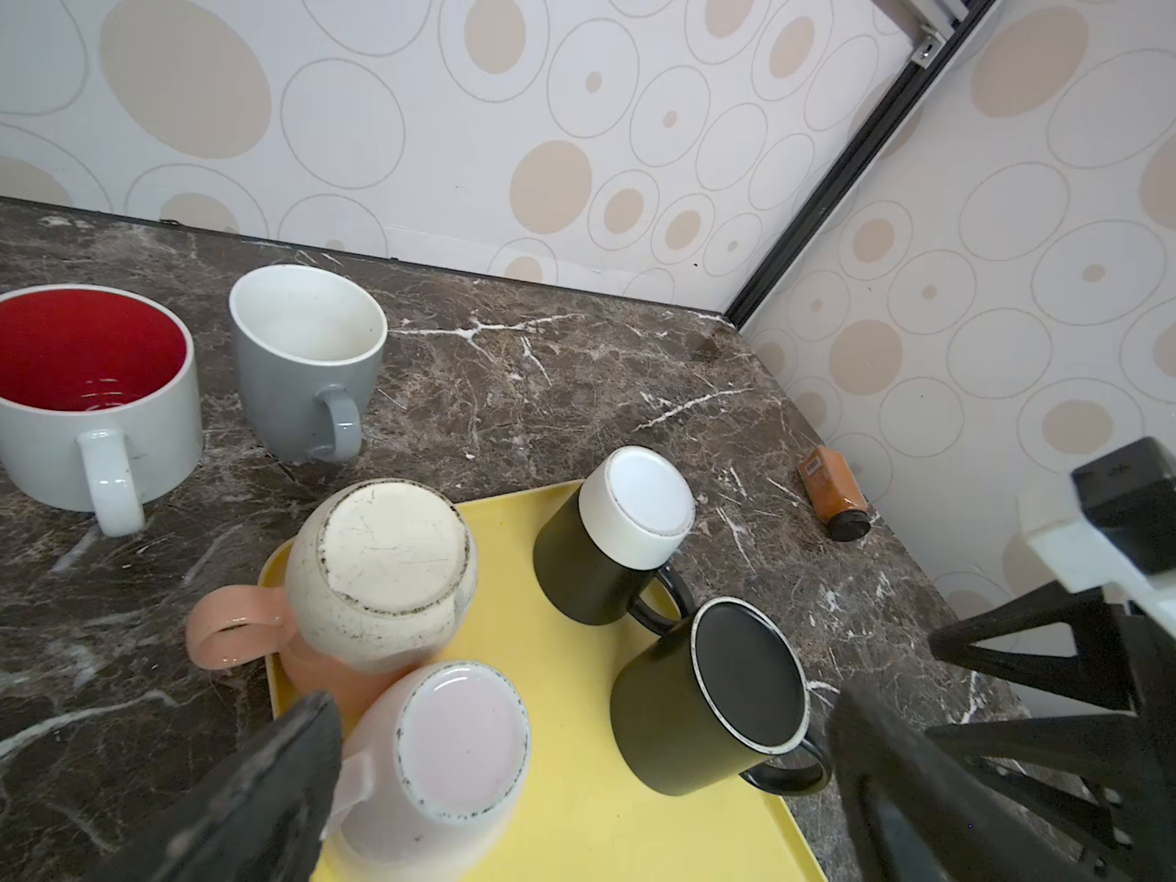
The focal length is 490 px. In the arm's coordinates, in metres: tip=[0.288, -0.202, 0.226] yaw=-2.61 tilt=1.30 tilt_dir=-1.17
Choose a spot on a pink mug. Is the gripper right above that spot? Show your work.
Pink mug: pixel (456, 744)
Where the gripper would land: (432, 847)
Offset right in the image ≈ 0.001 m
Offset up in the image ≈ 0.027 m
Image right, in the arm's axes = (cos(yaw), sin(yaw)) = (cos(-2.61), sin(-2.61)) = (-0.862, -0.507)
Image up, in the arm's axes = (-sin(yaw), cos(yaw)) = (0.507, -0.862)
Move = offset right · image right + offset up · image up = 0.001 · (-0.862, -0.507) + 0.027 · (0.507, -0.862) = (0.013, -0.024) m
Goal = tip + move = (0.288, -0.202) + (0.013, -0.024) = (0.301, -0.226) m
Distance to move = √(0.013² + (-0.024)²) = 0.027 m
Lined up (within 0.02 m)? 0.027 ≥ 0.02, so no
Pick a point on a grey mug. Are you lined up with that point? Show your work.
Grey mug: pixel (304, 366)
Where the gripper would land: (432, 847)
Offset right in the image ≈ -0.112 m
Offset up in the image ≈ 0.188 m
Image right, in the arm's axes = (cos(yaw), sin(yaw)) = (cos(-2.61), sin(-2.61)) = (-0.862, -0.507)
Image up, in the arm's axes = (-sin(yaw), cos(yaw)) = (0.507, -0.862)
Move = offset right · image right + offset up · image up = -0.112 · (-0.862, -0.507) + 0.188 · (0.507, -0.862) = (0.192, -0.105) m
Goal = tip + move = (0.288, -0.202) + (0.192, -0.105) = (0.480, -0.307) m
Distance to move = √(0.192² + (-0.105)²) = 0.219 m
Lined up (within 0.02 m)? 0.219 ≥ 0.02, so no
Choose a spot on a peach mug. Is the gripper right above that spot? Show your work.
Peach mug: pixel (385, 568)
Where the gripper would land: (432, 847)
Offset right in the image ≈ -0.042 m
Offset up in the image ≈ 0.093 m
Image right, in the arm's axes = (cos(yaw), sin(yaw)) = (cos(-2.61), sin(-2.61)) = (-0.862, -0.507)
Image up, in the arm's axes = (-sin(yaw), cos(yaw)) = (0.507, -0.862)
Move = offset right · image right + offset up · image up = -0.042 · (-0.862, -0.507) + 0.093 · (0.507, -0.862) = (0.083, -0.059) m
Goal = tip + move = (0.288, -0.202) + (0.083, -0.059) = (0.371, -0.261) m
Distance to move = √(0.083² + (-0.059)²) = 0.102 m
Lined up (within 0.02 m)? 0.102 ≥ 0.02, so no
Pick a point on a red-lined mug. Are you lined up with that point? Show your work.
Red-lined mug: pixel (70, 383)
Where the gripper would land: (432, 847)
Offset right in the image ≈ -0.228 m
Offset up in the image ≈ 0.188 m
Image right, in the arm's axes = (cos(yaw), sin(yaw)) = (cos(-2.61), sin(-2.61)) = (-0.862, -0.507)
Image up, in the arm's axes = (-sin(yaw), cos(yaw)) = (0.507, -0.862)
Move = offset right · image right + offset up · image up = -0.228 · (-0.862, -0.507) + 0.188 · (0.507, -0.862) = (0.292, -0.046) m
Goal = tip + move = (0.288, -0.202) + (0.292, -0.046) = (0.580, -0.248) m
Distance to move = √(0.292² + (-0.046)²) = 0.296 m
Lined up (within 0.02 m)? 0.296 ≥ 0.02, so no
